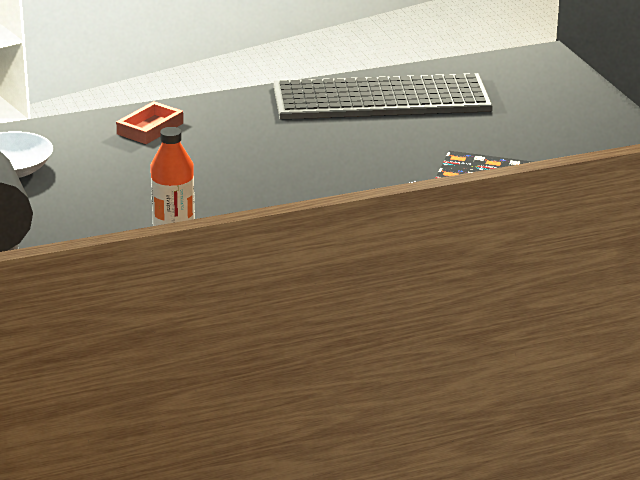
depth reading for pixel (x=573, y=265) (m): 2.30
real distance the keyboard at (x=381, y=96) to the bottle at (x=172, y=180) (m): 0.60
viewer distance to the tray at (x=149, y=122) (m): 3.10
the keyboard at (x=381, y=96) depth from viewpoint (m): 3.17
pixel (x=427, y=96) rearward offset from pixel (x=77, y=448) (m): 1.00
camera-to-bottle at (x=172, y=180) distance (m): 2.69
